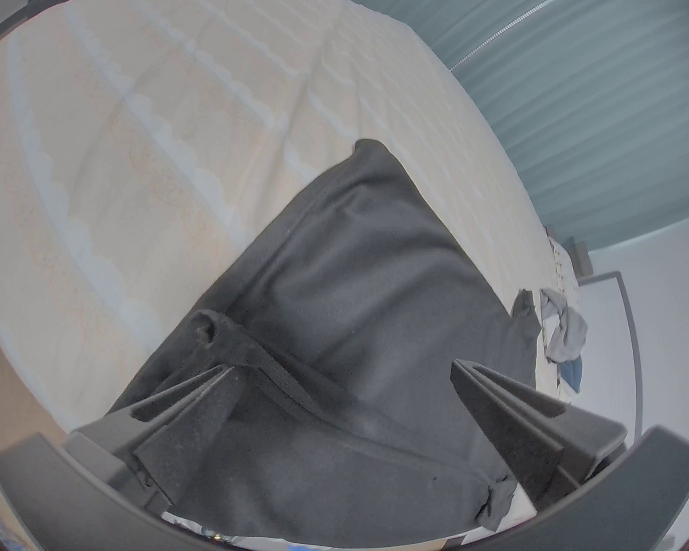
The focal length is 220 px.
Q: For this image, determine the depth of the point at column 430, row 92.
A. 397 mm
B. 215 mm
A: A.
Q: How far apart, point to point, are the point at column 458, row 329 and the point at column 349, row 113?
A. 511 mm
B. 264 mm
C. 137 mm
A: B.
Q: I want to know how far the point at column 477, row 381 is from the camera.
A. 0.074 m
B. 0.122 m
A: A.
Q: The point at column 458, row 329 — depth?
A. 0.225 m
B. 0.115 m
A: A.
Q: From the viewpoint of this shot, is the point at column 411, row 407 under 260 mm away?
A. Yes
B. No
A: A.
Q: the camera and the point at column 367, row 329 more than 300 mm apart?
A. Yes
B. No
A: B.
